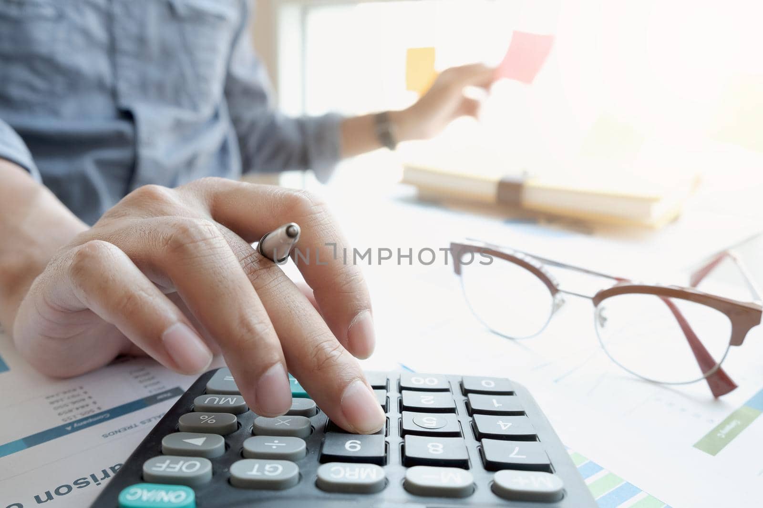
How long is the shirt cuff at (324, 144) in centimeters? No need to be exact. 12 cm
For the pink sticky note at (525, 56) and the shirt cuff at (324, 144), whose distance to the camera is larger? the shirt cuff
